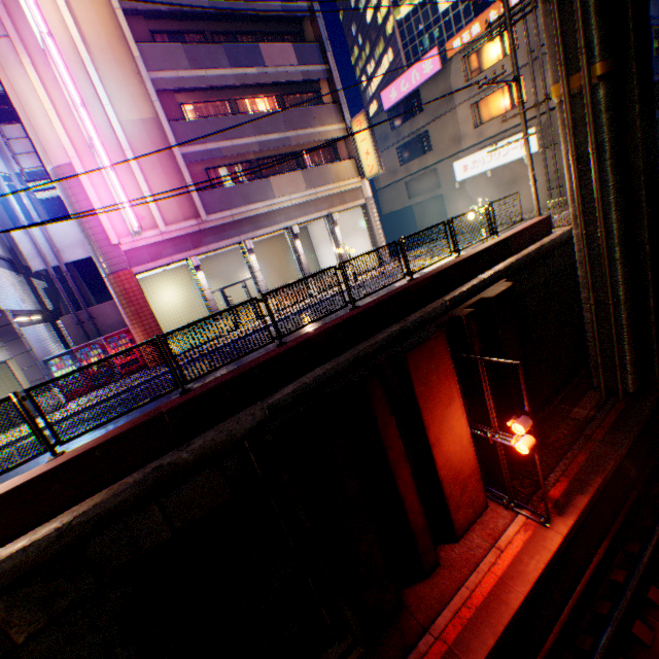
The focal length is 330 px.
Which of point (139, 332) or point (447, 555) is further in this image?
point (139, 332)

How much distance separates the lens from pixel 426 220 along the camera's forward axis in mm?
35688

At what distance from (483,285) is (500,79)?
19.4 metres

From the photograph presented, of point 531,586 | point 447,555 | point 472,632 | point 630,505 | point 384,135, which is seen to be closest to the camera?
point 472,632

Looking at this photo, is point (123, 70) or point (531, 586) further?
point (123, 70)

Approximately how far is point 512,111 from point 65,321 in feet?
97.4

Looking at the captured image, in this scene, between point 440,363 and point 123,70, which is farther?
point 123,70

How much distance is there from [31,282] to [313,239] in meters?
18.5

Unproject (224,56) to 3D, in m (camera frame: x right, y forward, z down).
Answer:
(-5.10, 16.08, -13.34)

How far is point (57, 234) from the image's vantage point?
1709cm

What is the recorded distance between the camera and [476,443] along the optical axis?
10.2 metres

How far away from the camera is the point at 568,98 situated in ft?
33.3

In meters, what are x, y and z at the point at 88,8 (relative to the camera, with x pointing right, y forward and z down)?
(-9.80, 13.38, -13.02)

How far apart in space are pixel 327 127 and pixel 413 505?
19761 millimetres

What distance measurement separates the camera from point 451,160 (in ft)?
85.7

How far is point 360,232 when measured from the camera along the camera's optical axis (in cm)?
2266

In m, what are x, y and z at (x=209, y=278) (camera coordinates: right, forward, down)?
(-8.58, 23.56, -3.64)

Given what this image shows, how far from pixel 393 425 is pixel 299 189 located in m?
15.1

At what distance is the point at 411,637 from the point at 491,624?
72.2 inches

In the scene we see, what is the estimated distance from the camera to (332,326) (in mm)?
7973

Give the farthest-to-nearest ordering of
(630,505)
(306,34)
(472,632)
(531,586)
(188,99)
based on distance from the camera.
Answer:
(306,34), (188,99), (630,505), (531,586), (472,632)

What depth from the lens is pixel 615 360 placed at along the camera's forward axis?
39.4 feet

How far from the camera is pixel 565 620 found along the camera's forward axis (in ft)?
26.6
